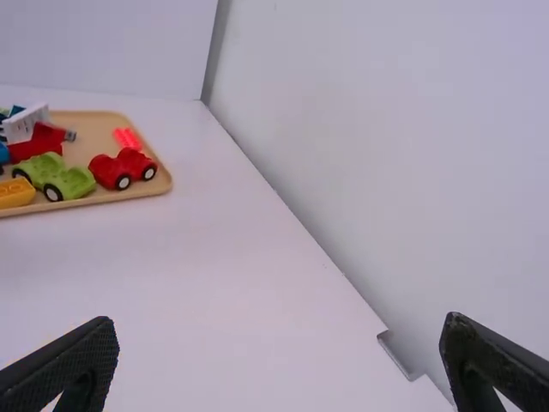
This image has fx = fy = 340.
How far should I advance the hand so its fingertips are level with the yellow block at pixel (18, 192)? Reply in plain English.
Depth-wise, along the approach, the yellow block at pixel (18, 192) lies in front of the fingers by 30.5 cm.
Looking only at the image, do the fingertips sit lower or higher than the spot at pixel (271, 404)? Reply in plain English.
In the image, the fingertips appear higher than the spot at pixel (271, 404).
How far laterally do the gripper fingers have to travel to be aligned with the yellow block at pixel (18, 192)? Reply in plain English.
The lateral move that lines the hand up with the yellow block at pixel (18, 192) is 31.8 cm to the left.
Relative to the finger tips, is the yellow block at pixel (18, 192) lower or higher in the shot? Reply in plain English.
The yellow block at pixel (18, 192) is higher in the shot.
